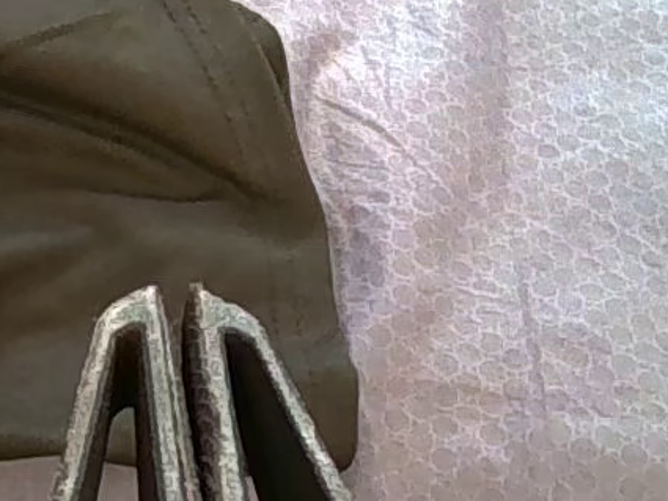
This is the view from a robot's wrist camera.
In this picture, how far from the camera is pixel (164, 13)? [m]
Answer:
0.260 m
So how far away from us is pixel (156, 13) in this picture? [m]
Answer:
0.260 m
How far away from the viewer does pixel (459, 30) sit? [m]
Answer:
0.317 m
Pixel (459, 30) to pixel (291, 175), how far? [m]
Answer:
0.090 m
how far away is pixel (109, 137) from the camera in this shot
[m]
Answer:
0.253 m
How far from the camera would you say pixel (291, 175) is? [m]
Answer:
0.254 m
Are the camera and pixel (25, 170) separated by more than 0.51 m?
Answer:
no
depth from camera for pixel (244, 30)
[m]
Answer:
0.262 m
